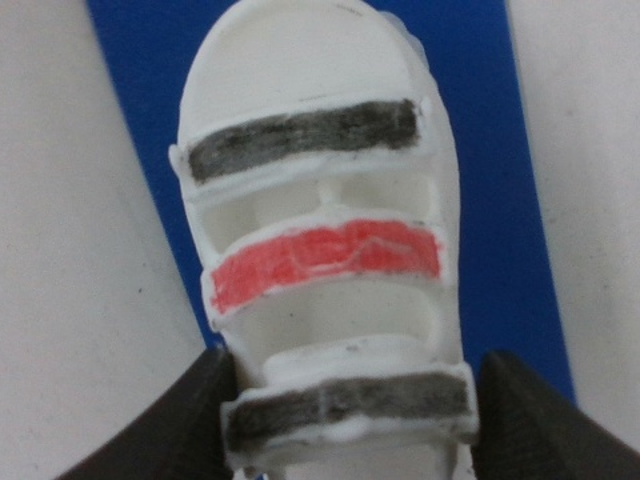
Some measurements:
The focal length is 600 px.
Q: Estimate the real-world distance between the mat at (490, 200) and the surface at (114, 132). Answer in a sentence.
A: As the crow flies, the mat at (490, 200) to the surface at (114, 132) is 98 millimeters.
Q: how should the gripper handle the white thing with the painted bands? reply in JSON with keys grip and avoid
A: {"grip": "light, even squeeze on both sides", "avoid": "pulling or bending the thin raised bands"}
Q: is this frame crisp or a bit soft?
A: a bit soft
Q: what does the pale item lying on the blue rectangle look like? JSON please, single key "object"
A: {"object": "small sandal or slipper with straps across it"}
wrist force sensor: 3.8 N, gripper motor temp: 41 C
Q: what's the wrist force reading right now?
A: 3.8 N
